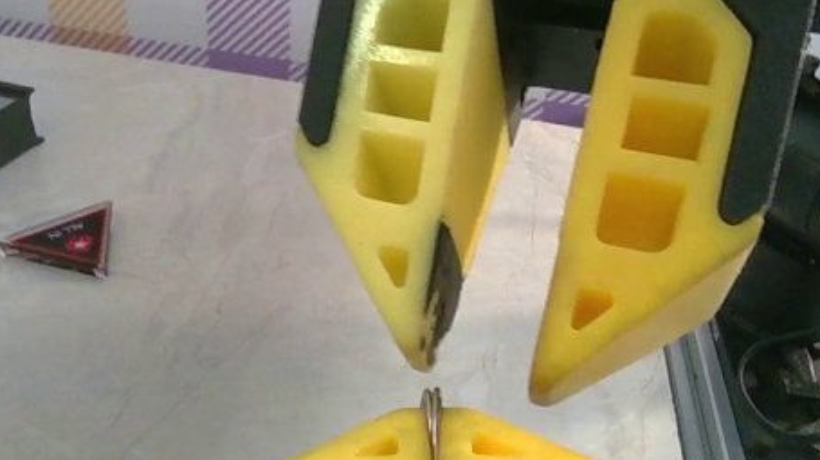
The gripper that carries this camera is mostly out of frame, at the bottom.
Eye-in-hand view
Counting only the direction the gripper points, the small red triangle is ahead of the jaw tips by 28.7 cm.
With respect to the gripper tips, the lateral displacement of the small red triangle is 20.8 cm left.
